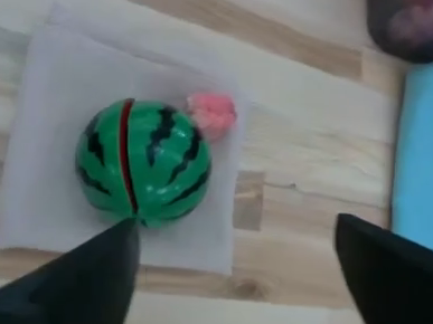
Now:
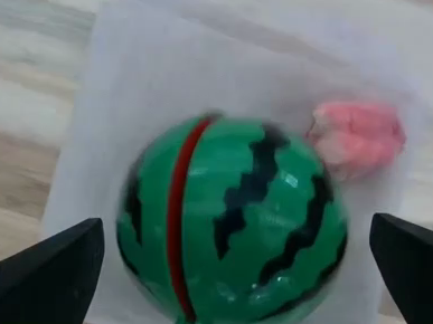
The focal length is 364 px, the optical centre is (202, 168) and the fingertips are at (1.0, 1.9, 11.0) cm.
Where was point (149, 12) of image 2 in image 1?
[74, 36]
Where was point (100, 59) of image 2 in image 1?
[37, 67]
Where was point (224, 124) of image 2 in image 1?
[139, 103]
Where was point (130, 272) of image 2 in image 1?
[90, 189]
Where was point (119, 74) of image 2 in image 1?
[55, 77]
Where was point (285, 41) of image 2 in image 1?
[164, 58]
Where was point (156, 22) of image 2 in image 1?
[80, 43]
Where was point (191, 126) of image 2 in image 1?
[121, 104]
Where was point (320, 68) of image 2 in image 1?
[186, 74]
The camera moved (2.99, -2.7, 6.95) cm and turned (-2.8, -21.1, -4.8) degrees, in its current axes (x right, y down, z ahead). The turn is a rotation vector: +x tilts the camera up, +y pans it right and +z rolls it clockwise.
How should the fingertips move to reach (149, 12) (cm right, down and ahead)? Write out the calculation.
Match in image 1: (74, 36)
Lens distortion: small
With the camera's turn undone = (74, 36) rotated by (2.8, 21.1, 4.8) degrees = (223, 18)
Disparity in x = 223 - 149 = 74 px
Pixels from centre = 223 - 202 = 21 px
Depth = (focal length × move right - pixels from centre × move ahead) / disparity = (364 × 2.99 - 21 × 6.95) / 74 = (1088.36 - 145.95) / 74 = 942.41 / 74 = 12.7 cm
Right of the camera = (x - centre x) × depth / focal length = (149 - 202) × 12.7 / 364 = -1.8 cm
Down from the camera = (y - centre y) × depth / focal length = (12 - 168) × 12.7 / 364 = -5.4 cm
Offset = (right, down, depth) - fingertips = (-1.8, -5.4, 12.7) - (1.0, 1.9, 11.0) = (-2.8, -7.3, 1.7) cm
Between the fingers? no
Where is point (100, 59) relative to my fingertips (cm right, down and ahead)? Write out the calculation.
Match in image 1: (37, 67)
Lens distortion: small
With the camera's turn undone = (37, 67) rotated by (2.8, 21.1, 4.8) degrees = (189, 50)
Disparity in x = 189 - 100 = 89 px
Pixels from centre = 189 - 202 = -13 px
Depth = (focal length × move right - pixels from centre × move ahead) / disparity = (364 × 2.99 - (-13) × 6.95) / 89 = (1088.36 - (-90.35)) / 89 = 1178.71 / 89 = 13.2 cm
Right of the camera = (x - centre x) × depth / focal length = (100 - 202) × 13.2 / 364 = -3.7 cm
Down from the camera = (y - centre y) × depth / focal length = (59 - 168) × 13.2 / 364 = -4.0 cm
Offset = (right, down, depth) - fingertips = (-3.7, -4.0, 13.2) - (1.0, 1.9, 11.0) = (-4.7, -5.9, 2.2) cm
Between the fingers? no
